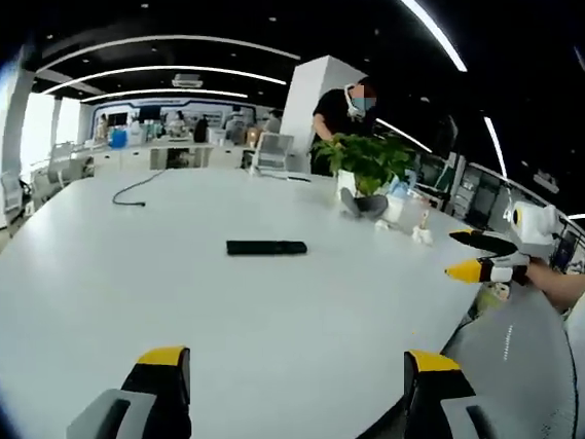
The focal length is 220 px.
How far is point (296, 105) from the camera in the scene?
3019mm

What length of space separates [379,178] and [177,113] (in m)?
4.770

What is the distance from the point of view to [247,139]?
2774 millimetres

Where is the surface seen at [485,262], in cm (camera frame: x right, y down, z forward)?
(26.9, 5.1, 21.0)

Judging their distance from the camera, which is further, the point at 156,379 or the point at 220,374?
the point at 220,374

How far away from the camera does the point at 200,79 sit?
3897 millimetres

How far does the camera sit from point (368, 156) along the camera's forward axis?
0.703 meters

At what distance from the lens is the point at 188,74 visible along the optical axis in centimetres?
370.7

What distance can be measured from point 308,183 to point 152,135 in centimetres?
334.0

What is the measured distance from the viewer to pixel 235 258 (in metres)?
0.357

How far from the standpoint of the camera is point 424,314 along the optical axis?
0.961 ft

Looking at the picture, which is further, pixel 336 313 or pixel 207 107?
pixel 207 107

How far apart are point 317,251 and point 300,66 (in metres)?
3.668

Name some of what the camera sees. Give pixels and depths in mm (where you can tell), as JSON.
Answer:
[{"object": "potted plant", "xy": [366, 161], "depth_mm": 707}, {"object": "big white table", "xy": [114, 318]}, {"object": "remote control", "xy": [266, 248], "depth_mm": 390}, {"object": "person", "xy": [342, 117], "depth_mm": 1460}, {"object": "black cable", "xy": [136, 204]}]

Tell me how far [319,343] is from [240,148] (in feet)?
8.830

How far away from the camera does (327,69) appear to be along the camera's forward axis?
2.559 meters

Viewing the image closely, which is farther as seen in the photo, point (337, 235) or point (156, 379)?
point (337, 235)

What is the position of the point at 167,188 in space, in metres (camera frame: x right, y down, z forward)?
(-0.418, -0.113, 0.639)
